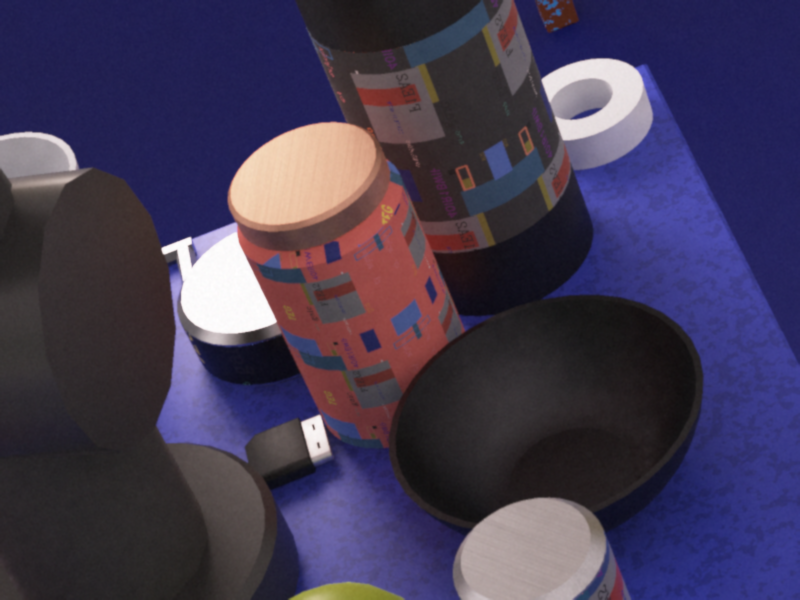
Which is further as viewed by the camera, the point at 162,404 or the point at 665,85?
the point at 665,85

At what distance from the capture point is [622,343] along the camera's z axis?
1.02 m

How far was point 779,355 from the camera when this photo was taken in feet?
3.36

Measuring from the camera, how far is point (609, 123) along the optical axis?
1148 millimetres

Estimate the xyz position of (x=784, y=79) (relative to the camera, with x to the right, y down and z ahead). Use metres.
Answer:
(0.381, -0.218, 2.379)

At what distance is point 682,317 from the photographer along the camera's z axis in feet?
3.48

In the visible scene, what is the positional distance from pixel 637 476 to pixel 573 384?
0.195ft

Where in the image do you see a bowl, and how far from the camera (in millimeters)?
(550,412), 1033 millimeters

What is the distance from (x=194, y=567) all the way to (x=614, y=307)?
20.7 centimetres

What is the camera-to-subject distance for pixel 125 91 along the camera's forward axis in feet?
9.03

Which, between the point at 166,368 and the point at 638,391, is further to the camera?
the point at 638,391

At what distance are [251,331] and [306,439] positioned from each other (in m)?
0.06

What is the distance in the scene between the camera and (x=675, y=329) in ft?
3.25

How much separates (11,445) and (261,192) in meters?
0.17

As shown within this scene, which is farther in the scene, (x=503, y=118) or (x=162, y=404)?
(x=503, y=118)

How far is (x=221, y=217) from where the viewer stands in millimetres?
2512

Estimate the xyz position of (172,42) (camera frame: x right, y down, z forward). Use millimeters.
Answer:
(-265, -300, 2798)

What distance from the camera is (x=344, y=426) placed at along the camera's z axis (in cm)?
105.1
